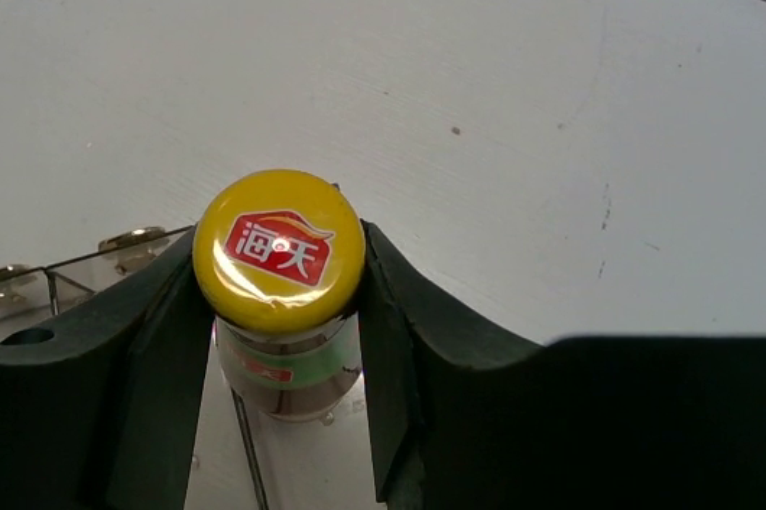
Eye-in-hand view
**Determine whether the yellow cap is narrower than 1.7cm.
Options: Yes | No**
No

